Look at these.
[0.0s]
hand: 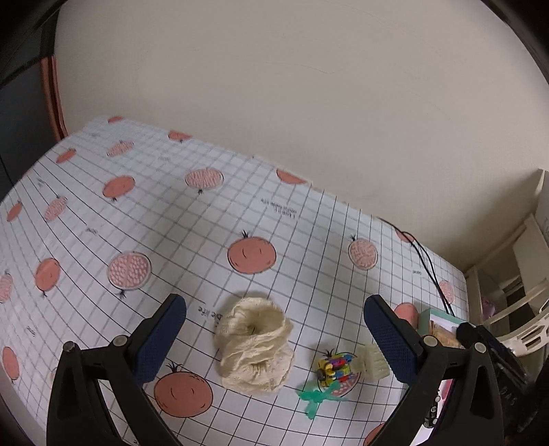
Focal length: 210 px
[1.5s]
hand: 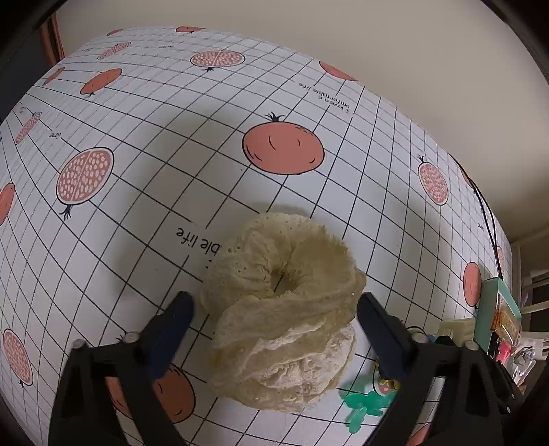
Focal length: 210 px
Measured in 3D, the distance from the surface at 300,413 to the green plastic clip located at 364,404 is 4.7 cm.
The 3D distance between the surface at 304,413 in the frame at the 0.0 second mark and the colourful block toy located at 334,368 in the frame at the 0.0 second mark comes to 7.7 cm.
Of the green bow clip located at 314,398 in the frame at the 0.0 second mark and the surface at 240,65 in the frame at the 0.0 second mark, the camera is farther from the surface at 240,65 in the frame at the 0.0 second mark.
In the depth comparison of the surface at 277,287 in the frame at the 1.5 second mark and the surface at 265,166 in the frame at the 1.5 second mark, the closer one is the surface at 277,287 in the frame at the 1.5 second mark.
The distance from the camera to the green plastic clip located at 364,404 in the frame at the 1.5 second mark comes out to 10.5 cm.
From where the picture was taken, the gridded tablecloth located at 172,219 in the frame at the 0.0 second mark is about 31.0 cm away.
